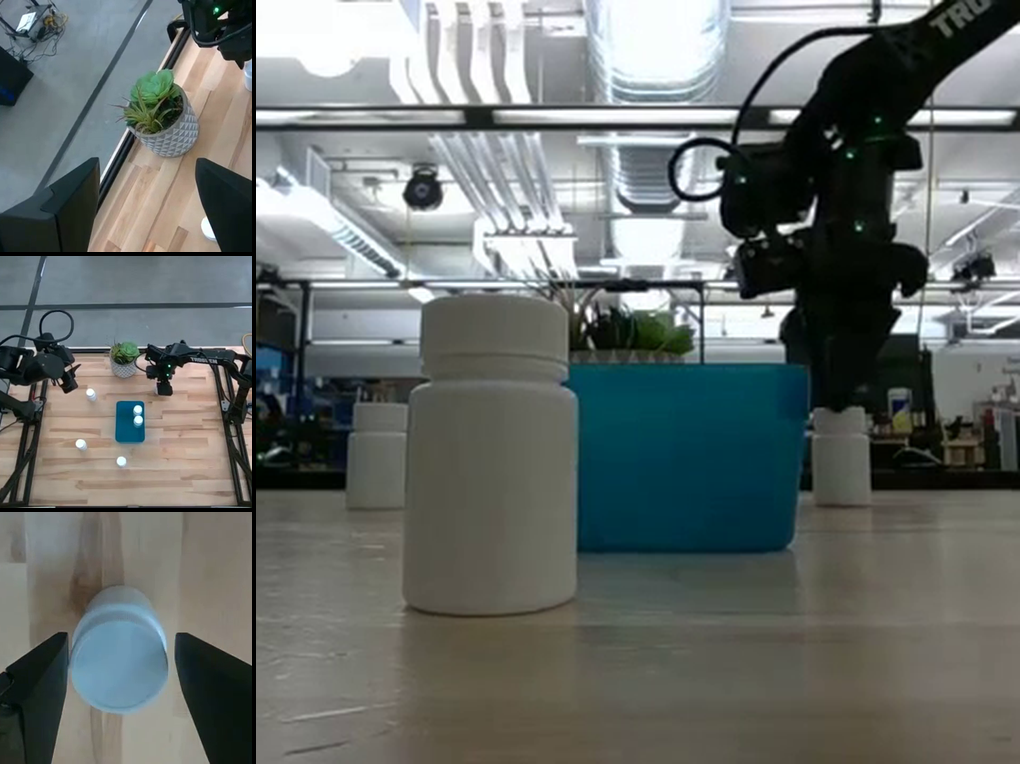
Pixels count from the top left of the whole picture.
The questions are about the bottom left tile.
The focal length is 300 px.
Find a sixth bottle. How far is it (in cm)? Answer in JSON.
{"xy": [118, 648], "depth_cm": 10.2}
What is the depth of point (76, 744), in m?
0.20
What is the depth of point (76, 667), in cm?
10.3
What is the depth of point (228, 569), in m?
0.17
